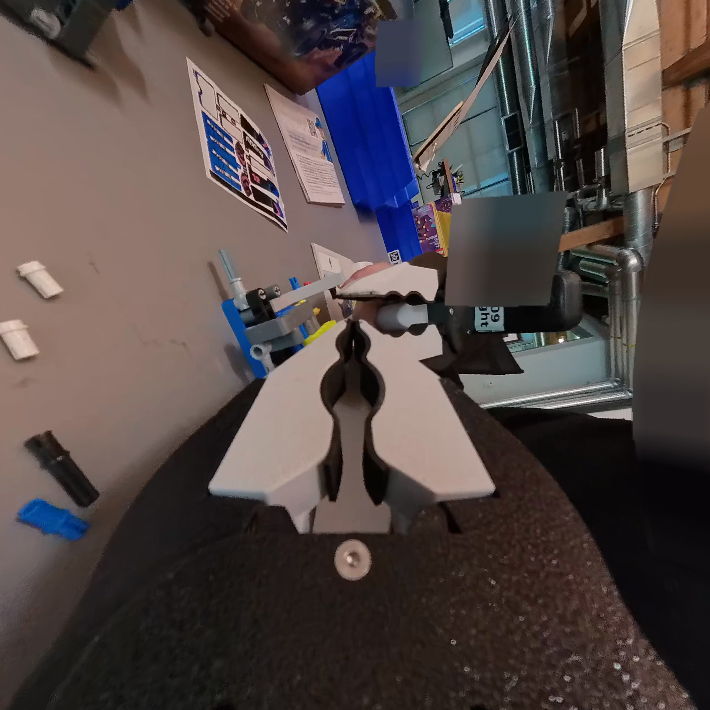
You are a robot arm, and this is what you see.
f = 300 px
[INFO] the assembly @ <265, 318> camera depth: 14.8 centimetres
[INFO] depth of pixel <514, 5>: 457.2 centimetres
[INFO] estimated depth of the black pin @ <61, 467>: 8.1 centimetres
